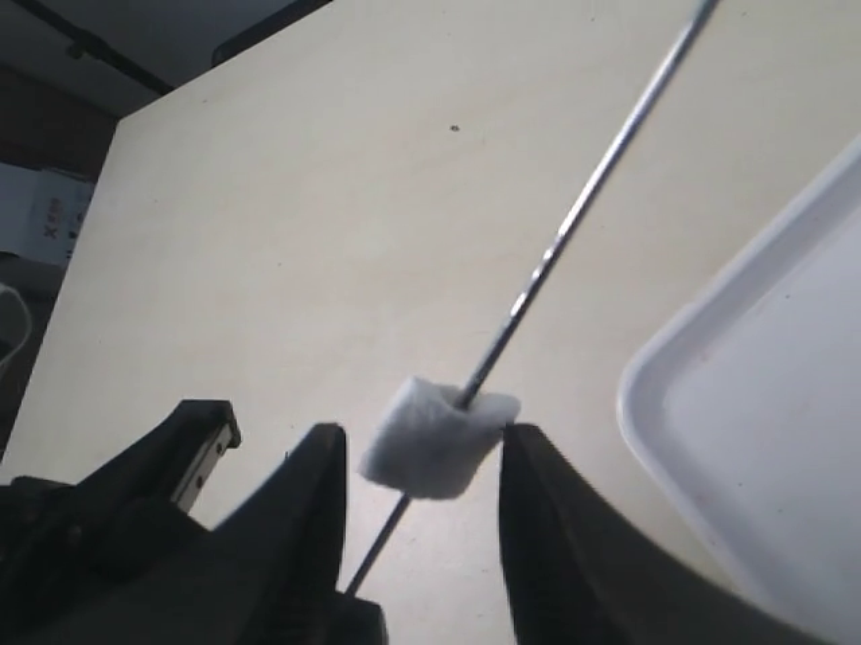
Which way is the metal skewer from the fingertips, left or right, and how far (centimetres)?
Answer:
Right by 13.2 cm.
The white tray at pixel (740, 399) — how far ahead of the fingertips along the approach axis (centimetres)?
Answer:
12.6 cm.
In which lateral direction, left or right, does the white tray sit relative to the gripper?
Answer:
Right.
Looking at the wrist camera feed, what's the up/down separation between the metal skewer and the gripper's pointing line (centimetres)?
Answer:
Up by 7.9 cm.
How far is the metal skewer beyond where the jaws currently end, along the gripper axis (centimetres)?
Answer:
24.8 cm.
